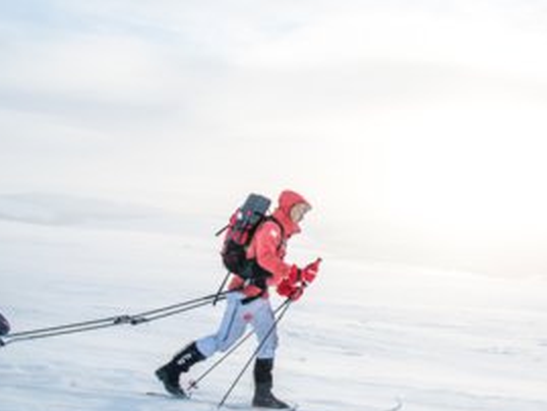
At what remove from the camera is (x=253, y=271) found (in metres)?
7.74

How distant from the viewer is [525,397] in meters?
9.27

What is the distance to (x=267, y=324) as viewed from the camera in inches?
305

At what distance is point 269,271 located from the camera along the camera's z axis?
759cm

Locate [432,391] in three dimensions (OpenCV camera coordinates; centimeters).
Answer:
(248, 286, 932)

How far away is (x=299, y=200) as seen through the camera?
785cm

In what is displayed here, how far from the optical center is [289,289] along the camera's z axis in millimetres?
7489

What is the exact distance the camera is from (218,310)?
2292 cm

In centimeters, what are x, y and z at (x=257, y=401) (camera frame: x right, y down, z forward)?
(-12, 232, 750)

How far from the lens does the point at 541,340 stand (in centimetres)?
1809

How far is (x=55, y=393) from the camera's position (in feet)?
25.6
